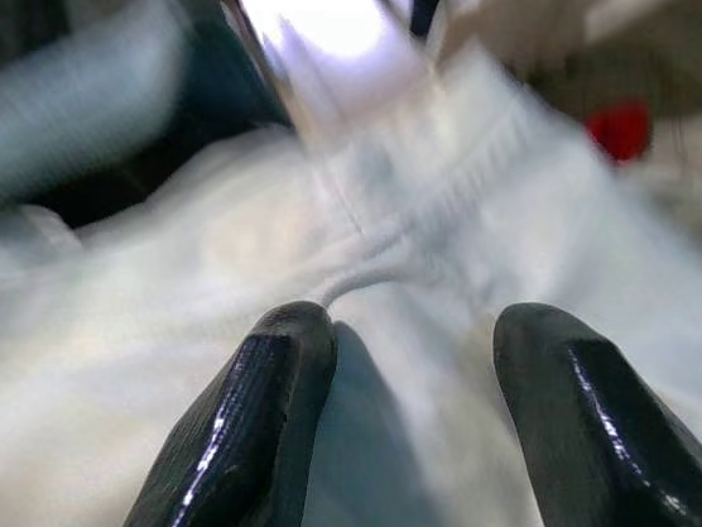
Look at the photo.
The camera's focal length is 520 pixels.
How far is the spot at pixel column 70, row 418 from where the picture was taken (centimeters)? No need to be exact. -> approximately 10 cm
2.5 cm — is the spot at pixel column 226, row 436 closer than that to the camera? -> no
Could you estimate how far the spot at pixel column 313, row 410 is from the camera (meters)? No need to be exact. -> approximately 0.08 m
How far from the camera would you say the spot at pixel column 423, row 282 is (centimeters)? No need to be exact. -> approximately 12 cm
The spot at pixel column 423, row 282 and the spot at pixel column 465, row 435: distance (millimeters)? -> approximately 41 mm
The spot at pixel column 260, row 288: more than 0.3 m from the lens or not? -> no
